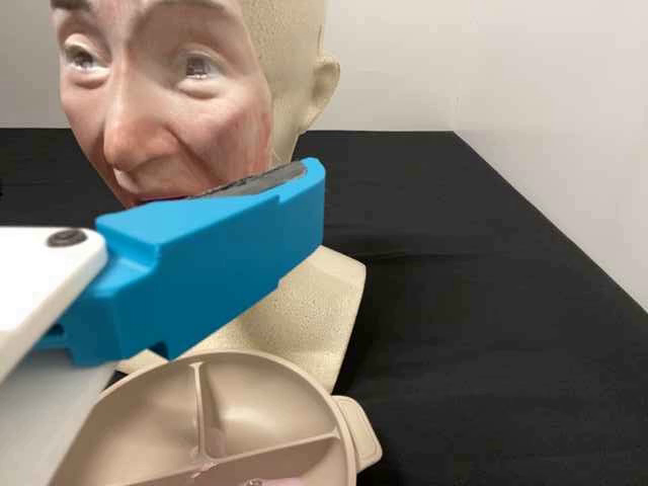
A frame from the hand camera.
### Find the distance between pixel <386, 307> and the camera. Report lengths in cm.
43.8 cm

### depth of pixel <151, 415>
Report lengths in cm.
30.2 cm

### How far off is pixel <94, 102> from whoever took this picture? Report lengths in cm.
21.6 cm

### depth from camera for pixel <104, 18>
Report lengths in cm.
19.3 cm

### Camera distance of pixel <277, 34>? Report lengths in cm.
23.6 cm

